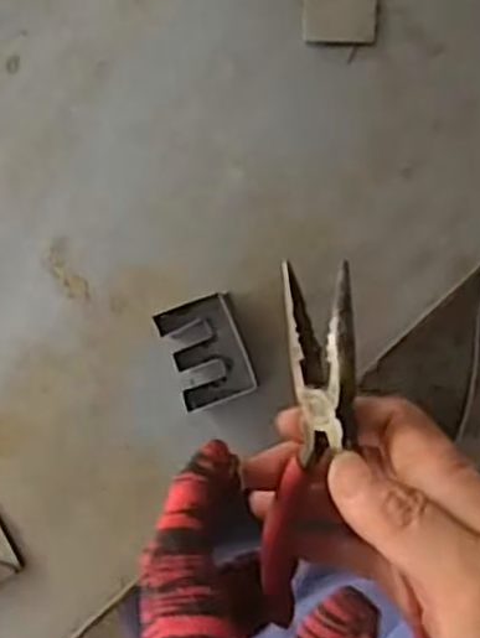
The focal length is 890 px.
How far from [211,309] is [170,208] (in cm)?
6.0

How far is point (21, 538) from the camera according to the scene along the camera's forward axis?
1.617 ft

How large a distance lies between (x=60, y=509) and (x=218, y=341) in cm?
13.1

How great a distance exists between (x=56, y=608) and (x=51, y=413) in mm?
111

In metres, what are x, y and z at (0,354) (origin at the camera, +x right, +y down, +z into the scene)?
(-0.134, 0.020, 0.497)

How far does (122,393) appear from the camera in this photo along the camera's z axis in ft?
1.615

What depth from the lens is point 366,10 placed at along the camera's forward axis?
479 mm

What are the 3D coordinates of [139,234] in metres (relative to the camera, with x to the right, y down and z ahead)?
(-0.055, -0.046, 0.490)

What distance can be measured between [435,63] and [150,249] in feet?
0.585

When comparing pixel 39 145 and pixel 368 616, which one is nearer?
pixel 368 616

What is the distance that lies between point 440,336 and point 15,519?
0.823 metres

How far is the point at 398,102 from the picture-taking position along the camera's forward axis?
478 millimetres

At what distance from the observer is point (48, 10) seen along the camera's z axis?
0.498 meters

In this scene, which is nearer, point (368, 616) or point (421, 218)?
point (368, 616)

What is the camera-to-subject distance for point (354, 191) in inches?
18.89

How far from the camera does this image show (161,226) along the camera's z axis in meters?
0.488

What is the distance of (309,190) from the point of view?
1.583 feet

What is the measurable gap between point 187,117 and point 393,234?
12.7 cm

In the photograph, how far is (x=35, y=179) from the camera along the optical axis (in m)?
0.497

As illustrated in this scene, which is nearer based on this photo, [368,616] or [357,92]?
[368,616]

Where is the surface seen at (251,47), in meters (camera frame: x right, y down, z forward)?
(0.006, -0.143, 0.484)
